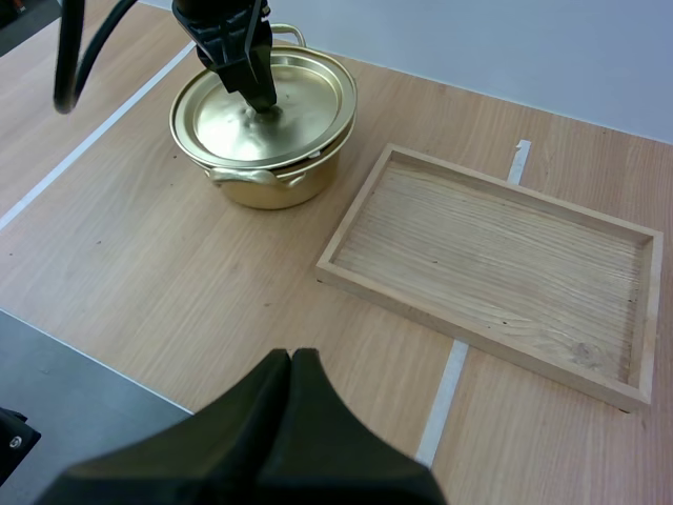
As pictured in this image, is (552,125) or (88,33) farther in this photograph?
(88,33)

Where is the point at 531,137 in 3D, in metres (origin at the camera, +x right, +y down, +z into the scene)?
(0.213, -0.131, 0.451)

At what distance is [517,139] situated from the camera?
450 mm

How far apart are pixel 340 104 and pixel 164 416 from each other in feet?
0.979

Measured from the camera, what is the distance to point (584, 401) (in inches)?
12.02

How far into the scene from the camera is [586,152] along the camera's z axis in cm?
43.8

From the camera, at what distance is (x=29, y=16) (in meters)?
2.017

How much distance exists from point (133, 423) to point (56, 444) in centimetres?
5.5

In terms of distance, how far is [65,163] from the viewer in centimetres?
44.3

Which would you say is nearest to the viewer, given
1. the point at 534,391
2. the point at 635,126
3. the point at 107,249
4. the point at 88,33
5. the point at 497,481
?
the point at 497,481

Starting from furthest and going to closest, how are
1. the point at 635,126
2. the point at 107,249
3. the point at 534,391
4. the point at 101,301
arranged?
1. the point at 635,126
2. the point at 107,249
3. the point at 101,301
4. the point at 534,391

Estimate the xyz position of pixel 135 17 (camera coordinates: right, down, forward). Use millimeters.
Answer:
(-298, -348, 591)

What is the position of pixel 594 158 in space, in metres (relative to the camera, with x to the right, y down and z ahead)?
(0.272, -0.104, 0.433)

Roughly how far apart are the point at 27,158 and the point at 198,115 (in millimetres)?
226

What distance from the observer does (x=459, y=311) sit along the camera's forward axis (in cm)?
33.7

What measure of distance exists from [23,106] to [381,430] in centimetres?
55.2

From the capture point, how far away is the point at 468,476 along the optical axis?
28.1cm

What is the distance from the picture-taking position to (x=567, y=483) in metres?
0.278

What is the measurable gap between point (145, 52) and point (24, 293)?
36.1 centimetres

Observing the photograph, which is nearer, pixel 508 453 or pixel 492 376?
pixel 508 453

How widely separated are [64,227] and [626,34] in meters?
0.568

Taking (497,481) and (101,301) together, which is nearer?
(497,481)

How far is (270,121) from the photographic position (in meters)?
0.359
